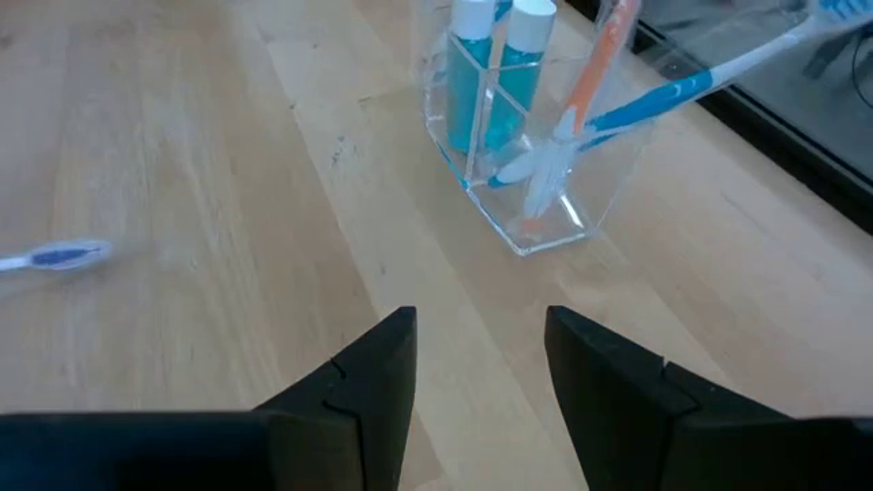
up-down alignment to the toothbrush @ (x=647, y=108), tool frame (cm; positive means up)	+4.6
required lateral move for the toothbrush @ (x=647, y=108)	right
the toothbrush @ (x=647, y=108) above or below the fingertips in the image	above
